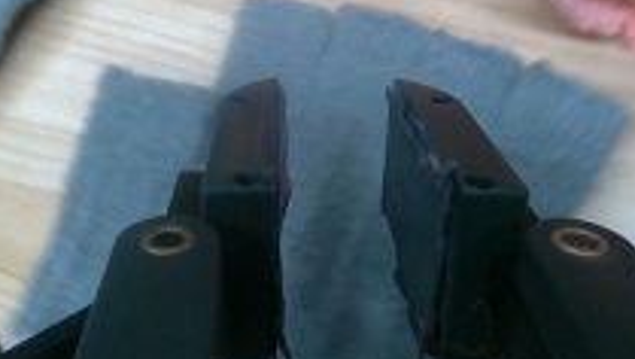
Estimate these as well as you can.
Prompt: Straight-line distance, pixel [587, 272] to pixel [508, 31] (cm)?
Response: 11.5 cm

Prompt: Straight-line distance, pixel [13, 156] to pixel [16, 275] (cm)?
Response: 3.2 cm

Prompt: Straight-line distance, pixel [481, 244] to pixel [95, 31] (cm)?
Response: 14.1 cm

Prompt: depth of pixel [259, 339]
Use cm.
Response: 7.9 cm

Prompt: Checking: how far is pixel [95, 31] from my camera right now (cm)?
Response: 18.0 cm

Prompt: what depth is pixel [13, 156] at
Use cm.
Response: 16.5 cm

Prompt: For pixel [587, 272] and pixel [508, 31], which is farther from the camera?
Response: Pixel [508, 31]

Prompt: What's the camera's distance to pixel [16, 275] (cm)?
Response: 15.2 cm

